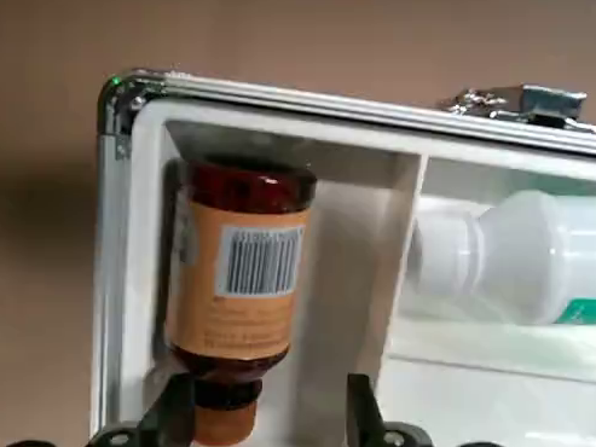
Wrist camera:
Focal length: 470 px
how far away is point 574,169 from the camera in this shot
13.8 cm
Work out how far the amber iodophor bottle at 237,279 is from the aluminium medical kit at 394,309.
5.2 cm
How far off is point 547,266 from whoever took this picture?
14.0 cm
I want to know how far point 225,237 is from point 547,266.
9.6 cm
